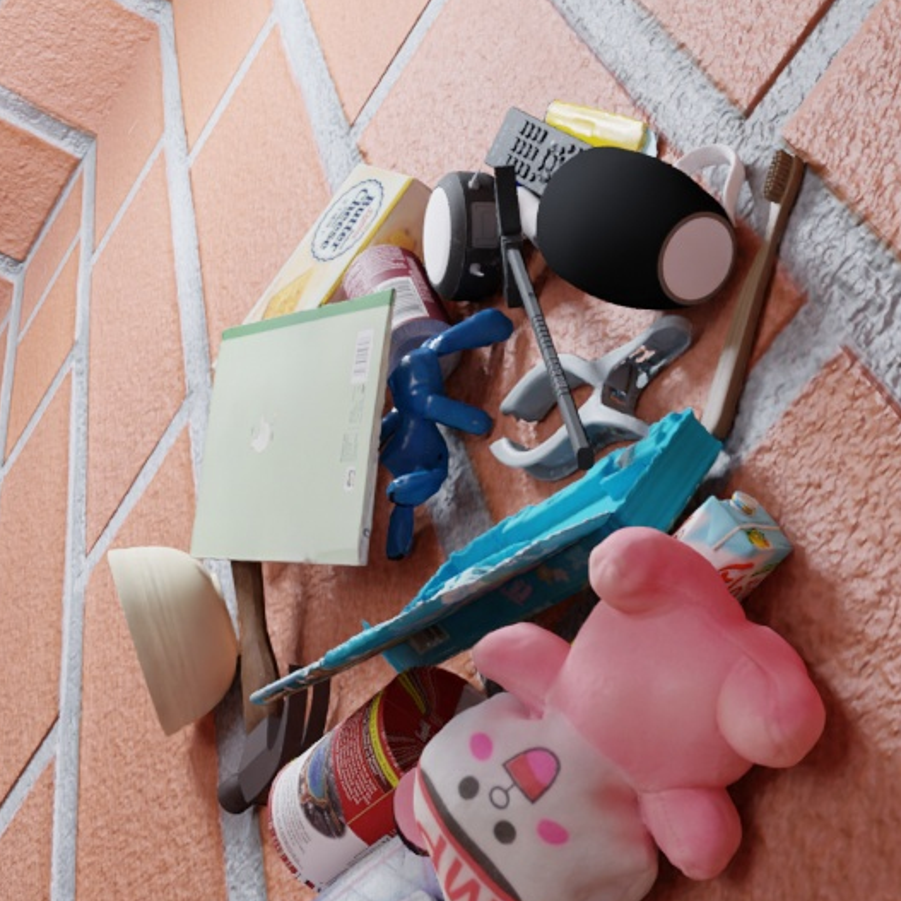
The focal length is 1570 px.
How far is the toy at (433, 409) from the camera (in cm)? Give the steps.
Endpoints: (455, 323), (404, 557)
Real size ≈ 15.7 cm
Size in pixels = √((455 − 404)² + (557 − 323)²) = 239 px
Distance = focal length × real size / size in pixels = 1570 × 15.7 / 239 = 103.1 cm
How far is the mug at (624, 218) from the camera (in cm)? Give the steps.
Endpoints: (536, 228), (734, 228)
Real size ≈ 11.0 cm
Size in pixels = 734 − 536 = 198 px
Distance = focal length × real size / size in pixels = 1570 × 11.0 / 198 = 87.2 cm
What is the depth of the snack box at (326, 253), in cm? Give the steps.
Endpoints: (365, 163), (246, 324)
Real size ≈ 15.7 cm
Size in pixels = √((365 − 246)² + (324 − 163)²) = 200 px
Distance = focal length × real size / size in pixels = 1570 × 15.7 / 200 = 123.2 cm
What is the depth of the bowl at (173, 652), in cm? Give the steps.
Endpoints: (147, 546), (203, 717)
Real size ≈ 13.9 cm
Size in pixels = √((203 − 147)² + (717 − 546)²) = 180 px
Distance = focal length × real size / size in pixels = 1570 × 13.9 / 180 = 121.2 cm
